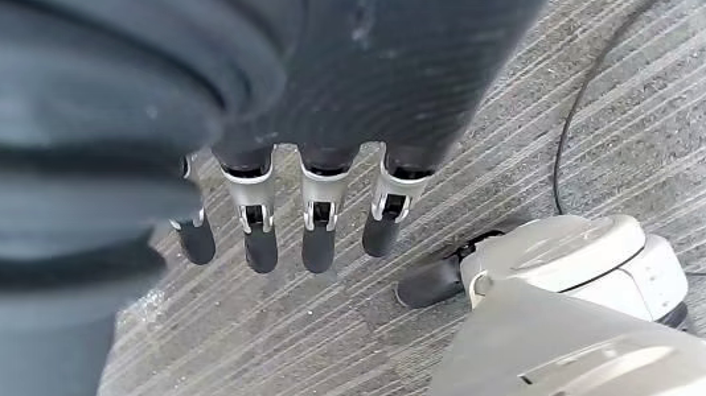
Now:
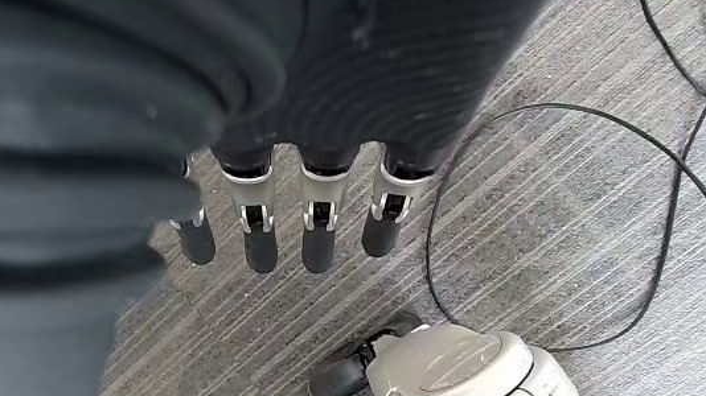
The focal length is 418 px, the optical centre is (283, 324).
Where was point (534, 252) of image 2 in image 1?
[688, 158]
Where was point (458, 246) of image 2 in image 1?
[597, 143]
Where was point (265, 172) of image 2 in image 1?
on the gripper
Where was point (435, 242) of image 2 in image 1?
[571, 136]
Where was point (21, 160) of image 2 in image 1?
on the gripper
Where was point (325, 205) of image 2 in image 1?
on the gripper
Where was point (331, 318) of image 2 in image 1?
[432, 218]
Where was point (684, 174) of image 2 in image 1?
out of view
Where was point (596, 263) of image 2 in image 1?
out of view
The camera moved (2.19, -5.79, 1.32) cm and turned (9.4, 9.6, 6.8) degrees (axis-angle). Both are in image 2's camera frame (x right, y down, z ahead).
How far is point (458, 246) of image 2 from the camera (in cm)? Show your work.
In image 1: (597, 143)
Lens distortion: small
Corrected for the turn = (597, 143) rotated by (-9.4, -9.6, -6.8) degrees = (470, 206)
Disparity in y = 206 - 246 = -40 px
Pixels from centre = 206 - 324 = -118 px
Depth = (focal length × move down - pixels from centre × move ahead) / disparity = (418 × (-5.79) - (-118) × 1.32) / (-40) = (-2420.22 - (-155.76)) / (-40) = -2264.46 / (-40) = 56.6 cm
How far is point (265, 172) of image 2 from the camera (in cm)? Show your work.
In image 1: it moves with the camera, so can't triangulate
Depth ≈ 15.0 cm
